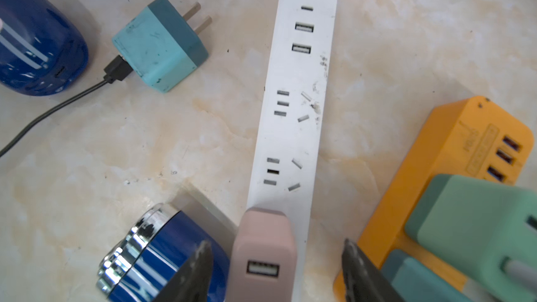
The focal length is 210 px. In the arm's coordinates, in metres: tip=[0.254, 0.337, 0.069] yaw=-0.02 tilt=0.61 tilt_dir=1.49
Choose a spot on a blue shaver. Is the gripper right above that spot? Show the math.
Blue shaver: pixel (166, 241)
Spot straight below the gripper: (278, 255)
Gap right in the image ≈ -0.062 m
Gap up in the image ≈ -0.001 m
Image right, in the arm's axes = (cos(yaw), sin(yaw)) = (cos(-0.02), sin(-0.02)) = (1.000, -0.020)
Image up, in the arm's axes = (-sin(yaw), cos(yaw)) = (0.020, 1.000)
Move = gap right * image right + gap up * image up = -0.062 * (1.000, -0.020) + (-0.001) * (0.020, 1.000) = (-0.062, 0.000) m
Target = tip + move = (0.254, 0.337) + (-0.062, 0.000) = (0.192, 0.337) m
Length of the move = sqrt((-0.062)^2 + 0.000^2) = 0.062 m
Lined up (within 0.02 m)? 0.062 >= 0.02, so no
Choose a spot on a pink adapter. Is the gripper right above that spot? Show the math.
Pink adapter: pixel (260, 232)
Spot straight below the gripper: (278, 255)
Gap right in the image ≈ -0.008 m
Gap up in the image ≈ 0.012 m
Image right, in the arm's axes = (cos(yaw), sin(yaw)) = (cos(-0.02), sin(-0.02)) = (1.000, -0.020)
Image up, in the arm's axes = (-sin(yaw), cos(yaw)) = (0.020, 1.000)
Move = gap right * image right + gap up * image up = -0.008 * (1.000, -0.020) + 0.012 * (0.020, 1.000) = (-0.008, 0.012) m
Target = tip + move = (0.254, 0.337) + (-0.008, 0.012) = (0.246, 0.349) m
Length of the move = sqrt((-0.008)^2 + 0.012^2) = 0.014 m
Lined up (within 0.02 m)? 0.014 < 0.02, so yes
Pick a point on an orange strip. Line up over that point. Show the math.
Orange strip: pixel (437, 157)
Spot straight below the gripper: (278, 255)
Gap right in the image ≈ 0.101 m
Gap up in the image ≈ 0.044 m
Image right, in the arm's axes = (cos(yaw), sin(yaw)) = (cos(-0.02), sin(-0.02)) = (1.000, -0.020)
Image up, in the arm's axes = (-sin(yaw), cos(yaw)) = (0.020, 1.000)
Move = gap right * image right + gap up * image up = 0.101 * (1.000, -0.020) + 0.044 * (0.020, 1.000) = (0.102, 0.042) m
Target = tip + move = (0.254, 0.337) + (0.102, 0.042) = (0.356, 0.379) m
Length of the move = sqrt(0.102^2 + 0.042^2) = 0.110 m
Lined up before moving (within 0.02 m)? 0.110 >= 0.02, so no
